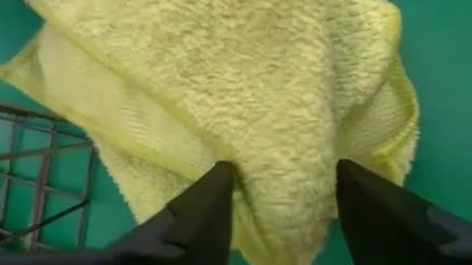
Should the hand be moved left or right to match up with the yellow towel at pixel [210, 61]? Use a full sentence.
Relative to the end effector, the yellow towel at pixel [210, 61] falls on the left.
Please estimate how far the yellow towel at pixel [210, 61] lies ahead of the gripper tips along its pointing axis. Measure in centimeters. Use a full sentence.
In the pointing direction, the distance still to close between the jaws and the yellow towel at pixel [210, 61] is 0.9 centimeters.
